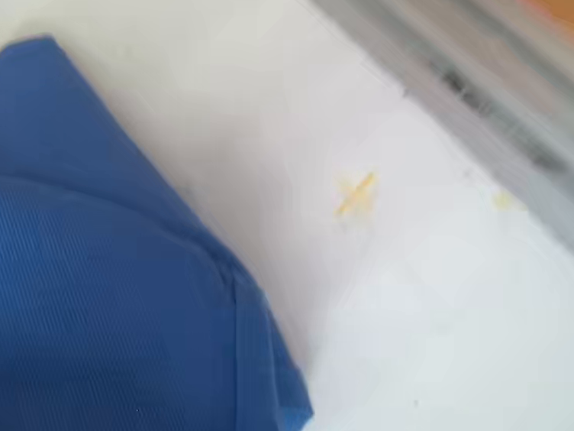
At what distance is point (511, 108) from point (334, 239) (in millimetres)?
94

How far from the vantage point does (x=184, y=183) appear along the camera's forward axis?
263 millimetres

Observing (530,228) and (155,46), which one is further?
(155,46)

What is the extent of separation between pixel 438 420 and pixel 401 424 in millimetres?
14

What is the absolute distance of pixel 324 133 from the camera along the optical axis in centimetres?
25.9

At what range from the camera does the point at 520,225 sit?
247 millimetres

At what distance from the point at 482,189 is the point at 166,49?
0.162 m

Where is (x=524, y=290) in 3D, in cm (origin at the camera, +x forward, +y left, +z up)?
(24.4, -8.6, -2.6)

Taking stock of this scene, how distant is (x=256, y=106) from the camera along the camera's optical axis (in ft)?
0.868

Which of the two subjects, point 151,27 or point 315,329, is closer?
point 315,329

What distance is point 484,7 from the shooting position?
0.996ft

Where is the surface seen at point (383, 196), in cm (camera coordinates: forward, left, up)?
(25.3, -3.8, 0.9)

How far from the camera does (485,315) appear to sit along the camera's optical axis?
24.4cm

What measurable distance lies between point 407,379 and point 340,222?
65mm

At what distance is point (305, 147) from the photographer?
0.259 metres

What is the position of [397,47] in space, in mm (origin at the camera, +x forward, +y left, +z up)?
(268, -48, 75)

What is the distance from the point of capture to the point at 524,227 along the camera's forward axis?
24.7 cm

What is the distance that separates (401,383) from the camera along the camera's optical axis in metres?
0.242

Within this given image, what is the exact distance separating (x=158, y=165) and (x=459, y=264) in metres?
0.142
